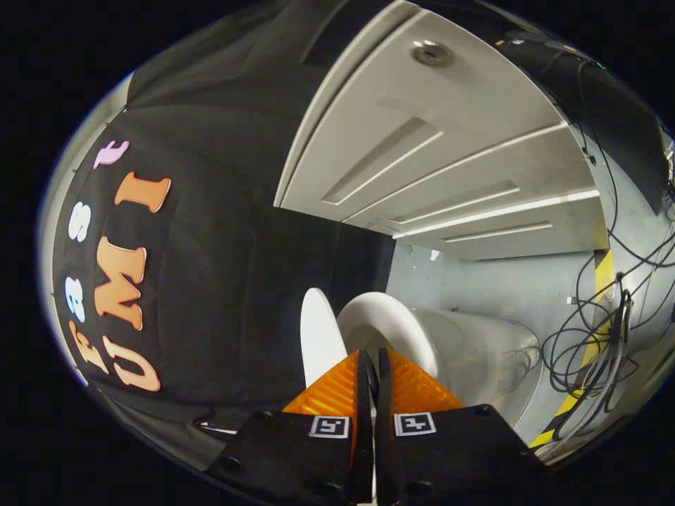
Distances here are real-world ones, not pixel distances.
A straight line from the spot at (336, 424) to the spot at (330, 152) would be 207 millimeters long.
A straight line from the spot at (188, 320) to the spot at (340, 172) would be 903 millimeters long.
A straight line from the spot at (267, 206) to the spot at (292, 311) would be 500 millimeters long.
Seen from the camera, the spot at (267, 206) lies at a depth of 860 millimeters.
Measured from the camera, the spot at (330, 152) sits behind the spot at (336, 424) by 119 millimeters.
